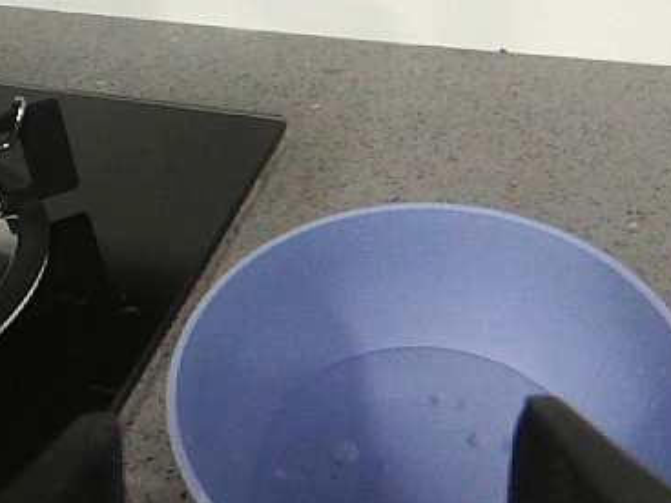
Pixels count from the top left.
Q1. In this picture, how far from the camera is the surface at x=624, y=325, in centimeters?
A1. 27.9 centimeters

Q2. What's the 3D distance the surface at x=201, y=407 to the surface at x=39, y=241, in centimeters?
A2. 16.6 centimeters

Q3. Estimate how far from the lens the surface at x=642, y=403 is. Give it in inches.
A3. 10.7 inches

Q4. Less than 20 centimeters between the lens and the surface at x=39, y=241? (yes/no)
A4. No

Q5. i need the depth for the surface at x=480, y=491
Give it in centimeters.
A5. 29.2 centimeters

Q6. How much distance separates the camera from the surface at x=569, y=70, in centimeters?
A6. 50.8 centimeters

